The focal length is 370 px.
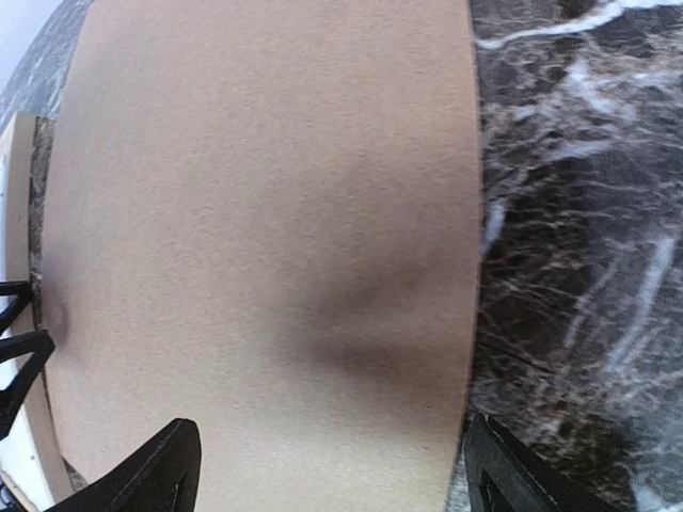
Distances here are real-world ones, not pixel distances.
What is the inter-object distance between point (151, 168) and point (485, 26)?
0.157m

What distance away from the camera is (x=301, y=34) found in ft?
0.409

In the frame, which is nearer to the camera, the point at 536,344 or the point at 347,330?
the point at 536,344

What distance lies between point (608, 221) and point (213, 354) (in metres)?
0.146

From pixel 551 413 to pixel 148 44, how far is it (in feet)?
0.845

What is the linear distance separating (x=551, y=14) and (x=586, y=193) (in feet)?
0.199

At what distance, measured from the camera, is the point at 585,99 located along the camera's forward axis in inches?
3.26

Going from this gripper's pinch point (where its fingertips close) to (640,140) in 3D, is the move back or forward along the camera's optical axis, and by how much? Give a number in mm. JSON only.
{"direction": "back", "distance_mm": 18}

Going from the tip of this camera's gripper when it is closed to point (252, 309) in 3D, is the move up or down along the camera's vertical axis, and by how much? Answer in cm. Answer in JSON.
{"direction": "up", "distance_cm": 3.2}

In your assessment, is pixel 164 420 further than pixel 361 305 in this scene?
Yes

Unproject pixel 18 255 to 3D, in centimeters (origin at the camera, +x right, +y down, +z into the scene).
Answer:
(-27.5, -0.1, 23.9)

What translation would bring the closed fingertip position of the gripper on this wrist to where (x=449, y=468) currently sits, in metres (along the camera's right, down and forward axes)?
(0.037, 0.015, 0.004)

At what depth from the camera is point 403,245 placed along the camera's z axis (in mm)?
106

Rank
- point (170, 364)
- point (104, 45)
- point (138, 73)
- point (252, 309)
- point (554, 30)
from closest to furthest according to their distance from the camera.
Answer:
point (554, 30), point (252, 309), point (170, 364), point (138, 73), point (104, 45)

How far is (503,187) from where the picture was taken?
0.310 feet

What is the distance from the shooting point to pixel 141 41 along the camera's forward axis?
17.7 centimetres

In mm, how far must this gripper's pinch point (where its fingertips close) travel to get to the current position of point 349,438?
22

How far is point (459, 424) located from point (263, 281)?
8.1 cm

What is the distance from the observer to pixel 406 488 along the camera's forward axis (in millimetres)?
103

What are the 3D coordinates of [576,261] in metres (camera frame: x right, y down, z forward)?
(0.067, 0.001, 0.085)

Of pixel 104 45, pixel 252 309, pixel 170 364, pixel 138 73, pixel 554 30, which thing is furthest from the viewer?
pixel 104 45

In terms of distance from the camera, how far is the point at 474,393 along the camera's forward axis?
97 mm

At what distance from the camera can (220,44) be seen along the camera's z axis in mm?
144

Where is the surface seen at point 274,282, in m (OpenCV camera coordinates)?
(-0.020, 0.009, 0.126)

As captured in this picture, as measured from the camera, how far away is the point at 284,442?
0.124 metres

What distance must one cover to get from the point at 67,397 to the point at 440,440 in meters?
0.263

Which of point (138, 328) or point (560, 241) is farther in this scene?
point (138, 328)
